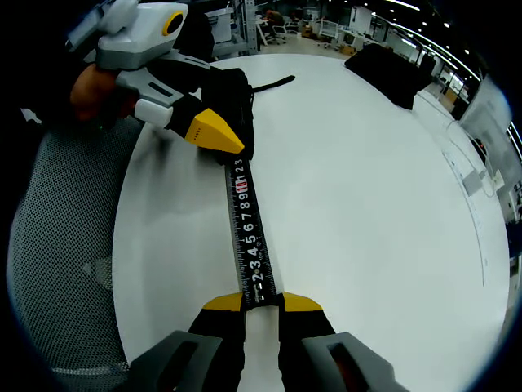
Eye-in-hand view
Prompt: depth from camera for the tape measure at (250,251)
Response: 11.7 centimetres

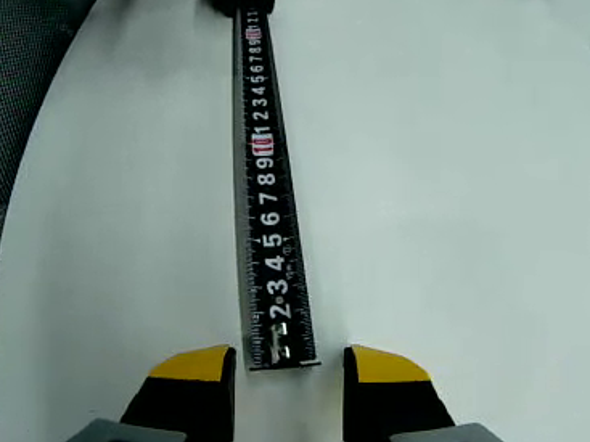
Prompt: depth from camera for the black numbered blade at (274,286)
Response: 12.8 centimetres

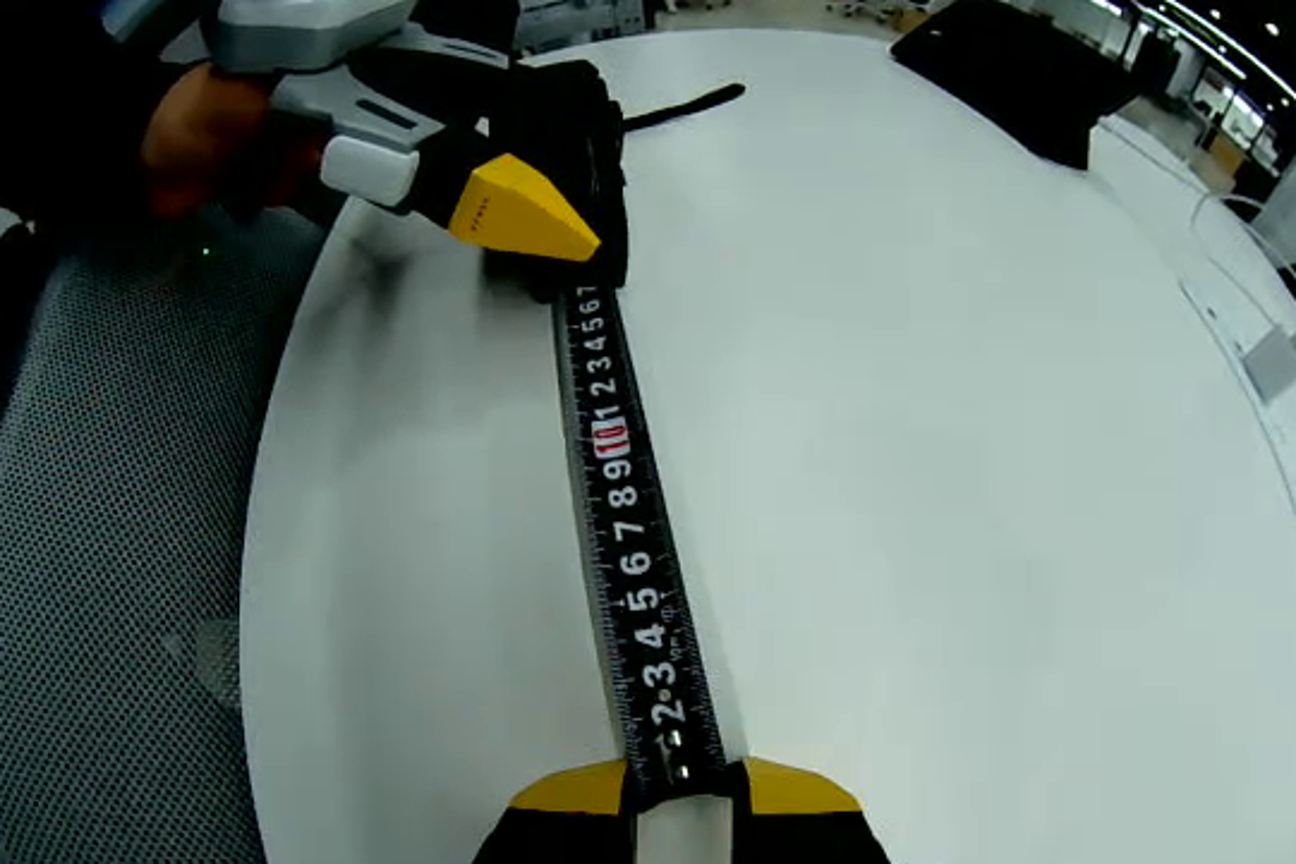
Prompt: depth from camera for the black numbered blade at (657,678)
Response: 11.4 centimetres

